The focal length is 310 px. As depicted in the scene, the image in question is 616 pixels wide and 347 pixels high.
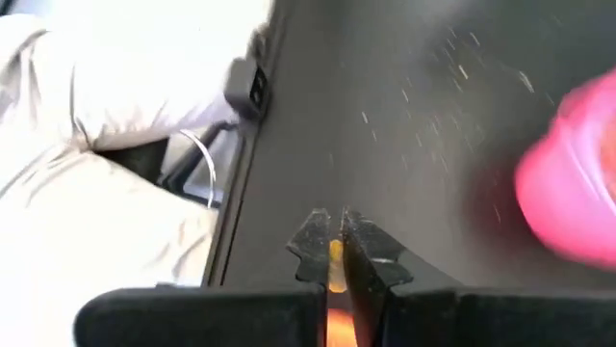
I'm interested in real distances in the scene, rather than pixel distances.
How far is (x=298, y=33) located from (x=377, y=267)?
34.9 centimetres

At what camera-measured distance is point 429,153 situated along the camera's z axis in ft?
1.023

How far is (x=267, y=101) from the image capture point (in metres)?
0.342

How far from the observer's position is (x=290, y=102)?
343mm

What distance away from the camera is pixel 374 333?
0.071 m

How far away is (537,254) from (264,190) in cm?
26.0

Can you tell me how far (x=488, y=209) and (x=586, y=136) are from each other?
0.109m

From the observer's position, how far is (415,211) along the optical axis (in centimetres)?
29.9

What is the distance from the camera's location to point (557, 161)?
0.225 m

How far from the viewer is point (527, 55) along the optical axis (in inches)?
12.88

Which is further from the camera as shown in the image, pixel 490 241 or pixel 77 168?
pixel 77 168

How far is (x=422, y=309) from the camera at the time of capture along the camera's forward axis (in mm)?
49

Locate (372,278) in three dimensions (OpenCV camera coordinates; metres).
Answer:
(0.015, 0.024, 0.071)

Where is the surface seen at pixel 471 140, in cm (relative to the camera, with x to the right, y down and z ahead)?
(16.4, -3.1, 31.1)

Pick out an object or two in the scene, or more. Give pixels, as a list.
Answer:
- yellow candy (334,258)

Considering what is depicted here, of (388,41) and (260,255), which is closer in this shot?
(260,255)

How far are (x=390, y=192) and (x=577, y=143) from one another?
146mm

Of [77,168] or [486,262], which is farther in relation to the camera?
[77,168]
